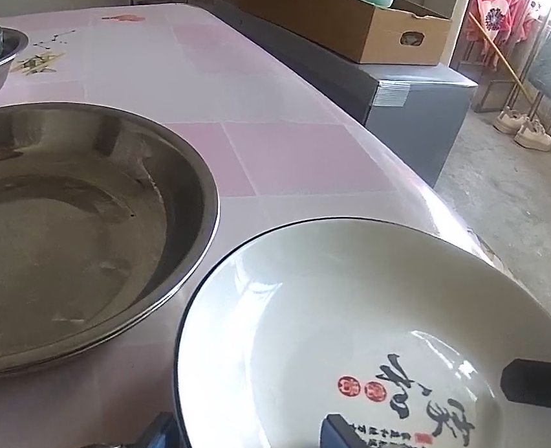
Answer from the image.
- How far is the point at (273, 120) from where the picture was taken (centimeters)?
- 38.4 cm
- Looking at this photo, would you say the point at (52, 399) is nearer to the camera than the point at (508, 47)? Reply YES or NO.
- YES
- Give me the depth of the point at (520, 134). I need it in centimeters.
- 201.8 cm
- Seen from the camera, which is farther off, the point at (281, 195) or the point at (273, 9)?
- The point at (273, 9)
